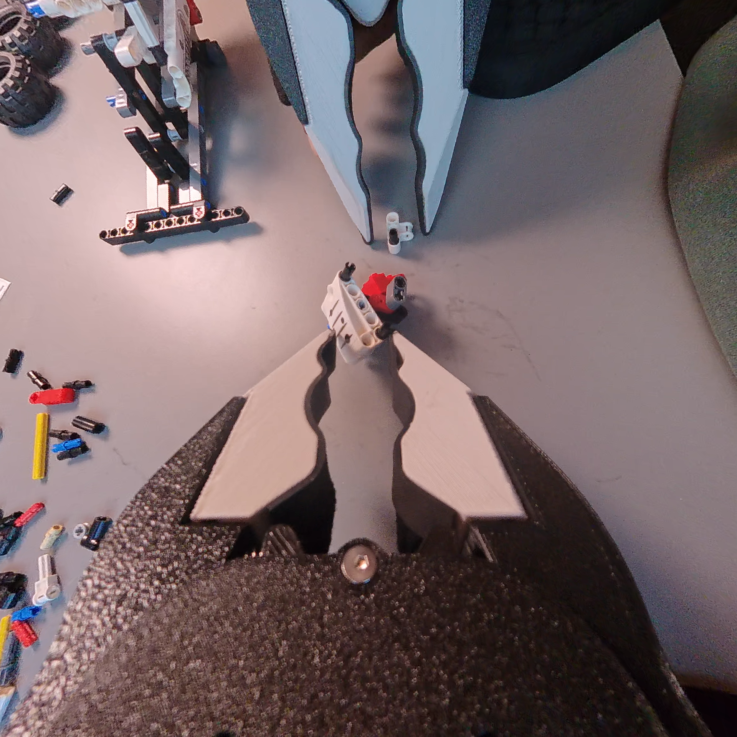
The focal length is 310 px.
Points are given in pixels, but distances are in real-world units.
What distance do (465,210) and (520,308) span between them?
0.229 ft

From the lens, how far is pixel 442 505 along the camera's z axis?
2.60 inches

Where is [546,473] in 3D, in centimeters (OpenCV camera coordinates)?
(4.2, 2.5, 7.3)

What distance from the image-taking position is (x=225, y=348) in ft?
0.62

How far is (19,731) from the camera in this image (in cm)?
3.7

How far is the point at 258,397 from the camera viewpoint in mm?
95

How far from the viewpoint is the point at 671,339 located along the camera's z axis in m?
0.15

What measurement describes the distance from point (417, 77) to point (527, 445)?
16.0 cm

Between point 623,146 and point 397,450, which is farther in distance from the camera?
point 623,146

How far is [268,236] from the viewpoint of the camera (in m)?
0.20

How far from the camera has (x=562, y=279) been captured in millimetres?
170

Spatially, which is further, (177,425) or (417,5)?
(177,425)

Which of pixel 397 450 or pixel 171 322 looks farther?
pixel 171 322

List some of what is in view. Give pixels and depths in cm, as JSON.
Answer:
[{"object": "big grey worktop", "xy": [558, 359], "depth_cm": 16.1}]

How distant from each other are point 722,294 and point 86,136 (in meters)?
0.43

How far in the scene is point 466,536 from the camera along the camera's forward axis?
0.06 meters

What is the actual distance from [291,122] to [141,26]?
0.09 metres

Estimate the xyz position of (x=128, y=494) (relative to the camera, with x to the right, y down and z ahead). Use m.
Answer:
(-0.137, 0.072, 0.176)
